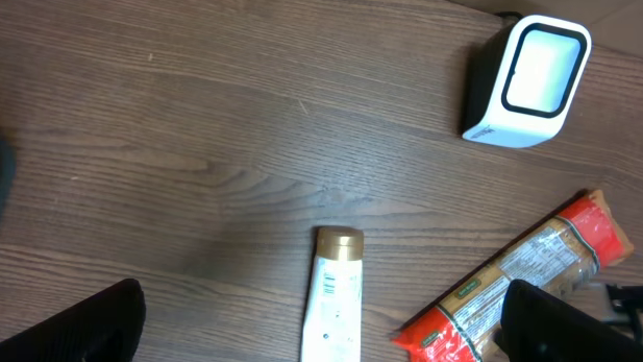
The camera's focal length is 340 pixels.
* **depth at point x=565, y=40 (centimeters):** 33.3
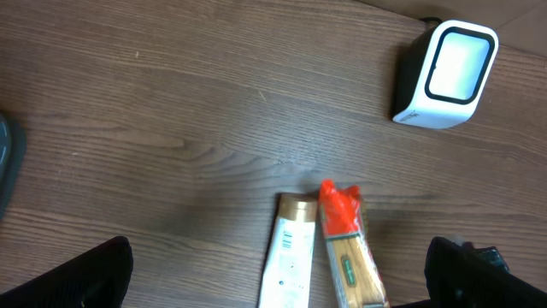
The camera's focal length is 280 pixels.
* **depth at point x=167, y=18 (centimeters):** 37.2
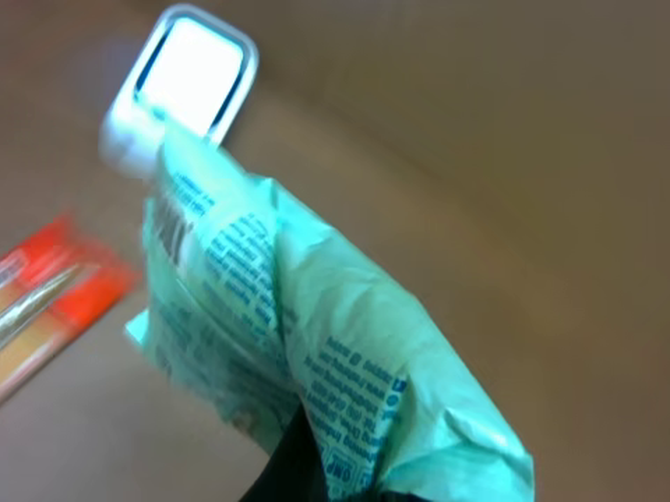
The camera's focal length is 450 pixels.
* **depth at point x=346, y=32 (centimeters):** 41.5
